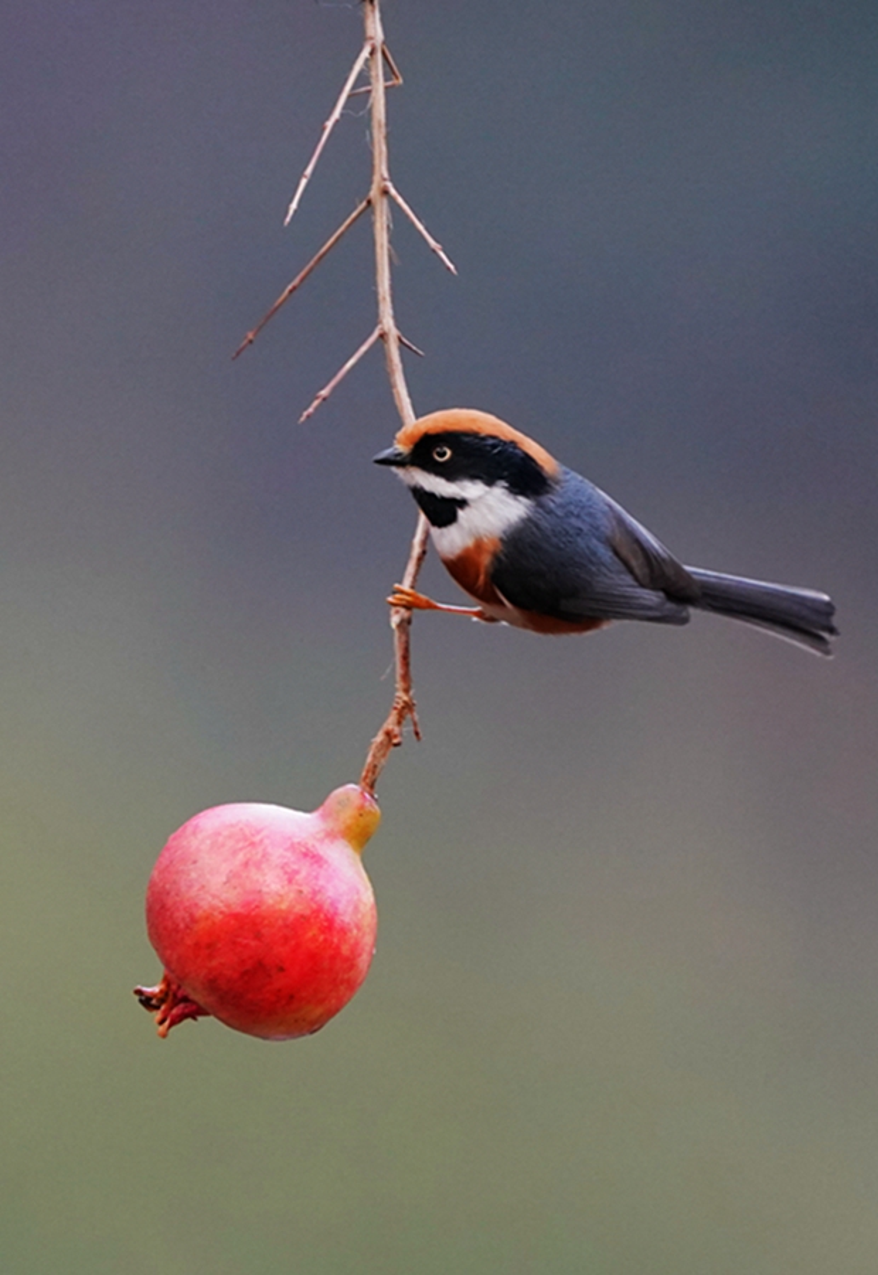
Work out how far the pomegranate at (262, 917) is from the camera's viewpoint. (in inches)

~13.8 in

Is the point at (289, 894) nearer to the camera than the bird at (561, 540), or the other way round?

The point at (289, 894)

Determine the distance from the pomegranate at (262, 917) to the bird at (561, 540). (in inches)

~5.2 in

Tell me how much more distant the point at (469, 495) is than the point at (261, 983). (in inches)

~2.9 in

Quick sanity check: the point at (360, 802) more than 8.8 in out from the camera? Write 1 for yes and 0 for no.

1

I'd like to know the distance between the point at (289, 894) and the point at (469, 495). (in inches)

~4.2 in

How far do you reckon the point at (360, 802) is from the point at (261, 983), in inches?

~1.7 in

